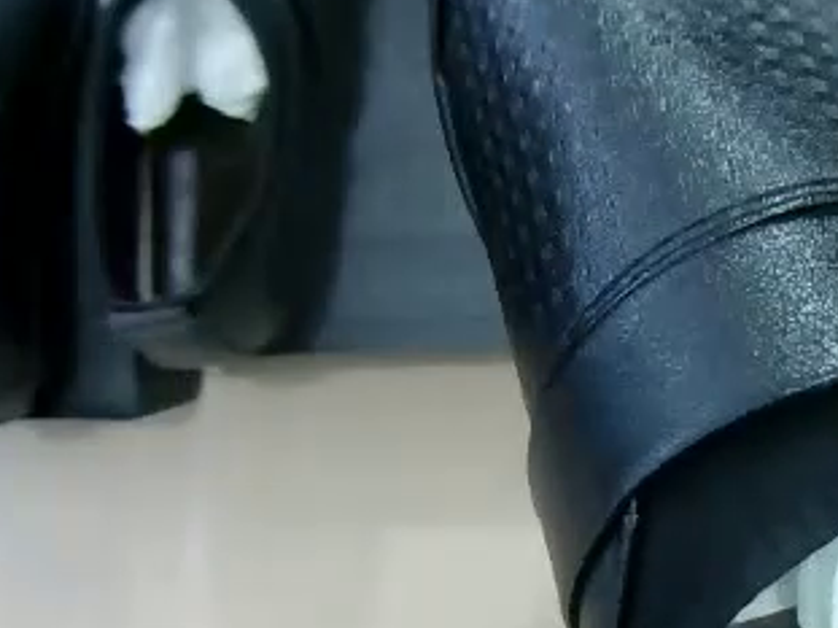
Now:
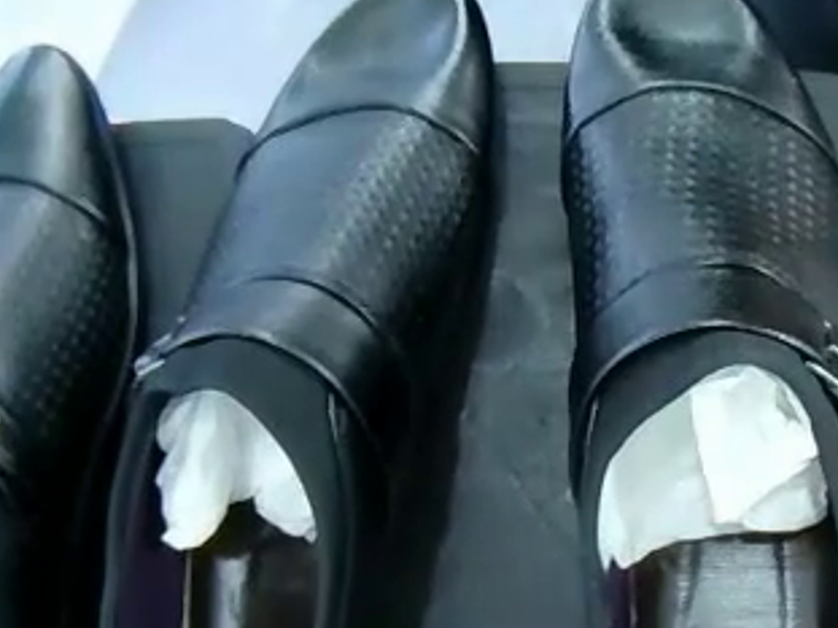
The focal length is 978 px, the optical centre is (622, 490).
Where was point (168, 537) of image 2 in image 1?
[132, 122]
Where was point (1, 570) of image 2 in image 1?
out of view
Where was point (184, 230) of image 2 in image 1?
out of view
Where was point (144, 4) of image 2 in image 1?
out of view
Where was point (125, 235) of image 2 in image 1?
out of view
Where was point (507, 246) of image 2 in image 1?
out of view
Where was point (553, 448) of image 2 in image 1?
hidden
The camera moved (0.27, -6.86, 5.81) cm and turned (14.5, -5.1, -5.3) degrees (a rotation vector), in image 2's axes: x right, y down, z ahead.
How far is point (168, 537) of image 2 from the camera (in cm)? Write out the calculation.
In image 1: (132, 122)
Lens distortion: too large to triangulate
Depth: about 24.7 cm
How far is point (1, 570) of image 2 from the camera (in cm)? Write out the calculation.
In image 1: out of view, so can't triangulate
Depth: about 24.8 cm
